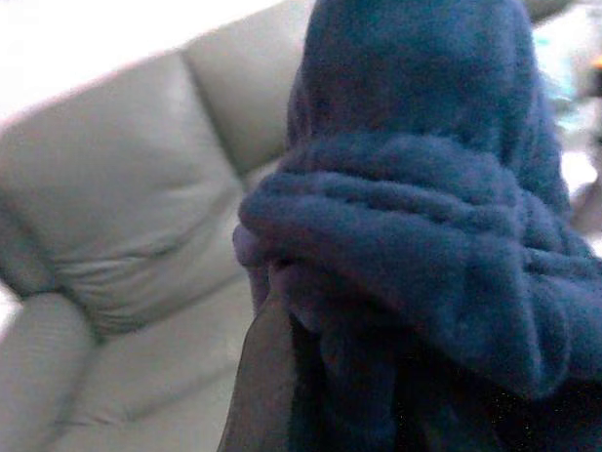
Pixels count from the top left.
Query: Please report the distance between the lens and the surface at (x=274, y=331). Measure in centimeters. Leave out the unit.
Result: 6.4
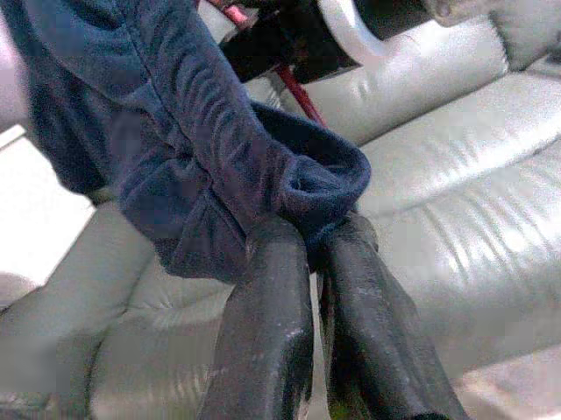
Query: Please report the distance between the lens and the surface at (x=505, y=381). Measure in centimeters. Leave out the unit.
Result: 73.5
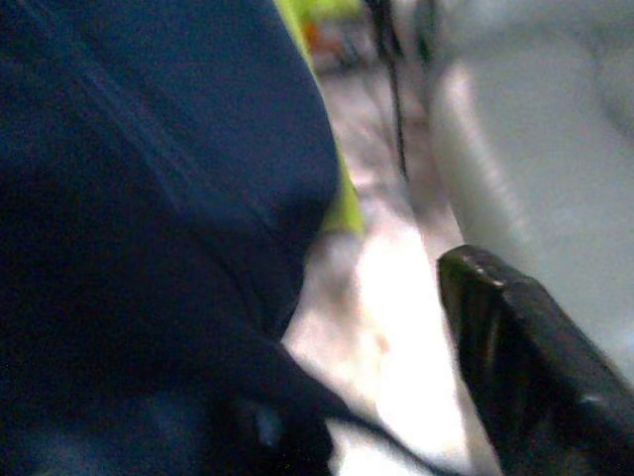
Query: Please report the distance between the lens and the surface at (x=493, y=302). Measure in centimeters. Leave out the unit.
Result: 7.4
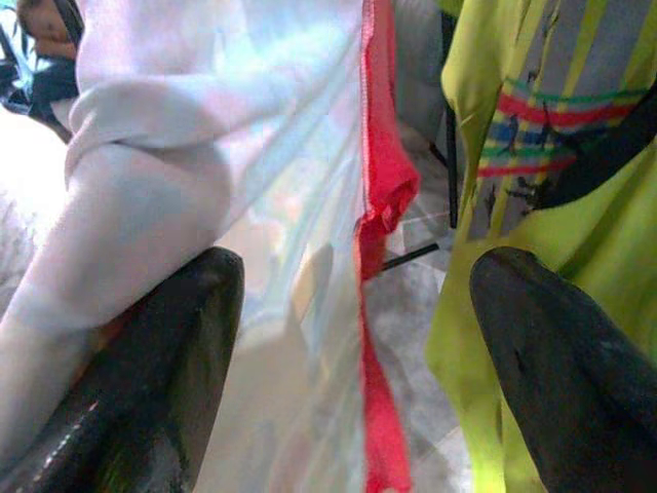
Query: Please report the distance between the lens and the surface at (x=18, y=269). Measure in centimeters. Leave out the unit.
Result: 99.3
